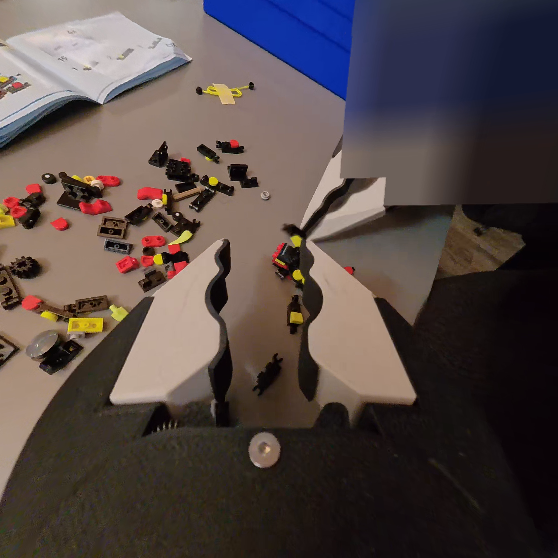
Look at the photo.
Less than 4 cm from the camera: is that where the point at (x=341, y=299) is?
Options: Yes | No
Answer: No
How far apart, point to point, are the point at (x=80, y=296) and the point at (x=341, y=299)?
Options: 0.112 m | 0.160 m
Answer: 0.160 m
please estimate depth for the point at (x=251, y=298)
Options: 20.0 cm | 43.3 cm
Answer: 20.0 cm
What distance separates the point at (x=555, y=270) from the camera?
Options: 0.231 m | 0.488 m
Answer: 0.231 m
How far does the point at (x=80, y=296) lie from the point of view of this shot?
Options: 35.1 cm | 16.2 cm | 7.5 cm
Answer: 16.2 cm
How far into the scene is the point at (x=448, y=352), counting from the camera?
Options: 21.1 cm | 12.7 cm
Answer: 21.1 cm
